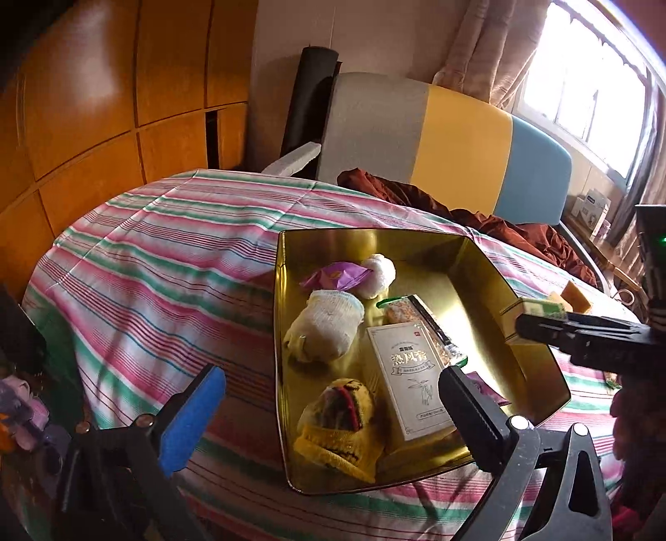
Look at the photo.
Which is at less depth: the surface at x=138, y=368 or the surface at x=228, y=310?
the surface at x=138, y=368
If you measured from the camera, would the surface at x=335, y=237 or the surface at x=168, y=374 be closer?
the surface at x=168, y=374
Seen from the camera, which is farther off, the surface at x=326, y=353 or the surface at x=410, y=110?
the surface at x=410, y=110
depth from camera for the surface at x=343, y=113
0.837 m
I want to know how far the surface at x=228, y=310 is from the surface at x=335, y=237.
0.158 m
distance from the surface at x=168, y=374 to the surface at x=326, y=353?
0.155 m
Could you tell me how far apart the surface at x=138, y=368 and the surface at x=410, y=110 really are?
1.086 m
